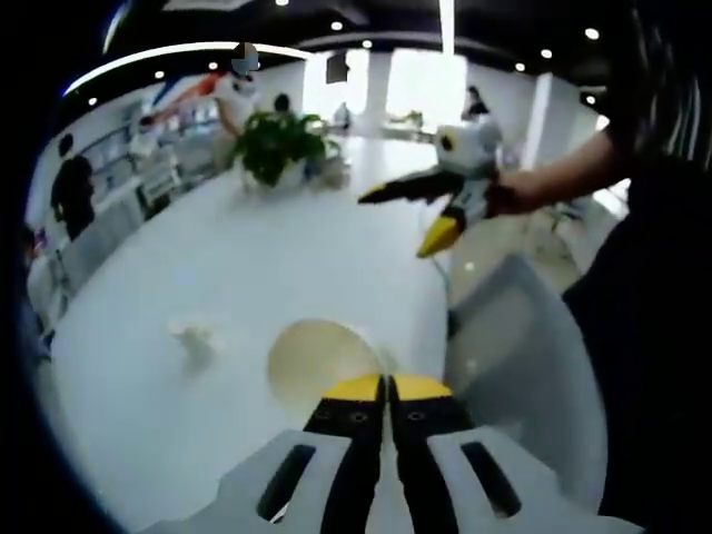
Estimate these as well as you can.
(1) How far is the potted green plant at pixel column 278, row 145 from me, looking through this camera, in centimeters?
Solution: Somewhere near 58.9 cm.
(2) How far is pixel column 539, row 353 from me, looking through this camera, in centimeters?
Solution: Somewhere near 23.2 cm.
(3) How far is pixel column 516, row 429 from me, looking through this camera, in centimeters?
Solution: Somewhere near 20.0 cm.
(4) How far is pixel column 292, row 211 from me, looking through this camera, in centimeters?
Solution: Somewhere near 64.4 cm.
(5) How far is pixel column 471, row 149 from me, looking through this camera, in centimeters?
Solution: Somewhere near 22.6 cm.
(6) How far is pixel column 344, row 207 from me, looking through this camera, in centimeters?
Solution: Somewhere near 67.5 cm.
